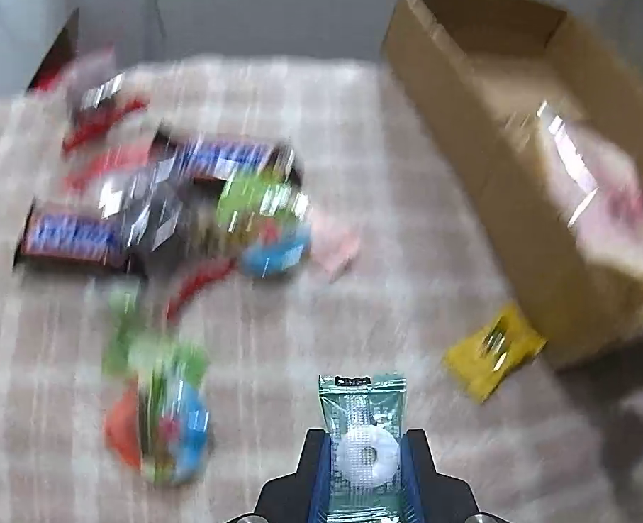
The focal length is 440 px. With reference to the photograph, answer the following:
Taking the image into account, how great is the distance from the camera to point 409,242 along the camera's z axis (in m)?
0.228

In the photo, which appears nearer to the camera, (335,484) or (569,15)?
(335,484)

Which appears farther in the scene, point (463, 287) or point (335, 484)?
point (463, 287)

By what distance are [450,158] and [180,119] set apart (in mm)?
166

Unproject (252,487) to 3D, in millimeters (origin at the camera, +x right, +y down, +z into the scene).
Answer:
(-30, 91, 161)

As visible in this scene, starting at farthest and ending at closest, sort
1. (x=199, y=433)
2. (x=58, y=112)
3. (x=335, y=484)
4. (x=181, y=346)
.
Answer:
(x=58, y=112) > (x=181, y=346) > (x=199, y=433) > (x=335, y=484)

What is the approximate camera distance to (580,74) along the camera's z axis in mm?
305

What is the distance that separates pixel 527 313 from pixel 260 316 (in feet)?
0.455

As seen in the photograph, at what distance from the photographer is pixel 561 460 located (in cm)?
17.8

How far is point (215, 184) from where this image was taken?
212mm

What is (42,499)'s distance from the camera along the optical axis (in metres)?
0.144

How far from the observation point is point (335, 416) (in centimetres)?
12.6

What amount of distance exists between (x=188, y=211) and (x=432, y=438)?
0.496ft

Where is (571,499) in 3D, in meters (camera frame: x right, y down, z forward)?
(0.124, 0.115, 0.167)

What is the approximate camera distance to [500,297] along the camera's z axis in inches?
8.62

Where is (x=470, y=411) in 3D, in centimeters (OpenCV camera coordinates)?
(7.0, 7.0, 18.8)

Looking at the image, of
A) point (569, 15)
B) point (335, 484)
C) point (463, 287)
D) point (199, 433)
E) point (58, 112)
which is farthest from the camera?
point (569, 15)

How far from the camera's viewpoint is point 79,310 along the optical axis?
7.48 inches

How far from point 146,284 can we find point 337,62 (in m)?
0.648

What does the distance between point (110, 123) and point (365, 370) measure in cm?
20.9

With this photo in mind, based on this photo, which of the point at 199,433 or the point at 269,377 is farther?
the point at 269,377

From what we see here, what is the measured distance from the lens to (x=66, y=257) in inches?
7.28

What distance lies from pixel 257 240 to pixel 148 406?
0.292 ft
